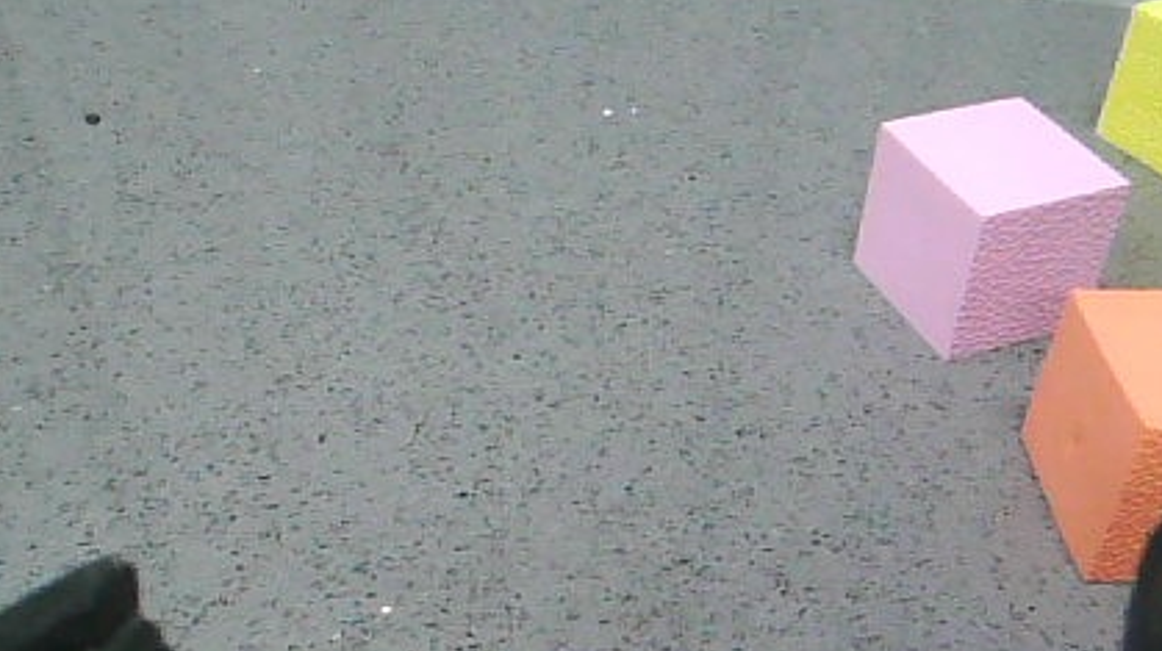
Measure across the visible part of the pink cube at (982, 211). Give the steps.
Actual span ≈ 8.1 cm
Endpoints: (894, 300), (1064, 130)
Apparent span = √((1064 − 894)² + (300 − 130)²) = 240 px
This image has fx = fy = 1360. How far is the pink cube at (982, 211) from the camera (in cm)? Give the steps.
Depth = focal length × actual span / apparent span = 1360 × 8.1 / 240 = 45.9 cm
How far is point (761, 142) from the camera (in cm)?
56.9
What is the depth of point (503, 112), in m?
0.57
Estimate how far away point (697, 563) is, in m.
0.38
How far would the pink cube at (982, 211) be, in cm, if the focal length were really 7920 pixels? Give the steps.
Depth = focal length × actual span / apparent span = 7920 × 8.1 / 240 = 267.3 cm
